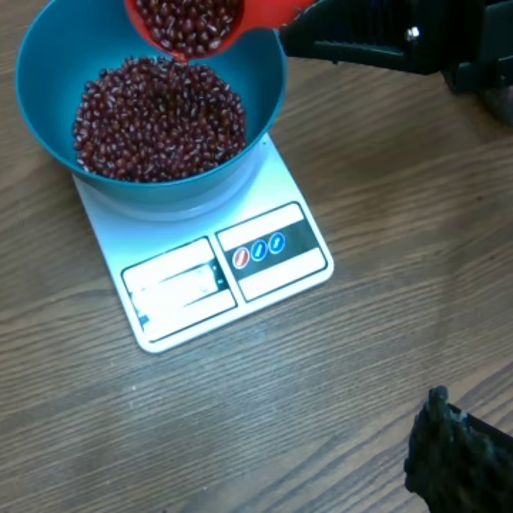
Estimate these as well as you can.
(1) What's the left-right and up-down distance between where the gripper is pointing and the red scoop seen at (187, 22)? Give it in metres. Tell me briefly.
Solution: The offset is 0.006 meters left and 0.077 meters up.
(2) For alignment with the blue bowl seen at (49, 71), how should the TCP move sideways and vertically in the tool frame? Give it in metres. Tell me briefly.
Solution: Translate 0.100 meters left and 0.048 meters up.
(3) Moving forward 0.65 meters along where it's aimed, does the hand stay short of the blue bowl seen at (49, 71)? Write 1 for yes and 0 for no.
Solution: 0
(4) Straight-line distance, gripper fingertips to the white scale seen at (277, 201)? Give it in metres. Tell me briefly.
Solution: My estimate: 0.266 meters.
(5) How far must the jaws travel forward to reach the level of the red scoop seen at (187, 22)? Give it in metres. Tell me briefly.
Solution: Estimated 0.206 meters.
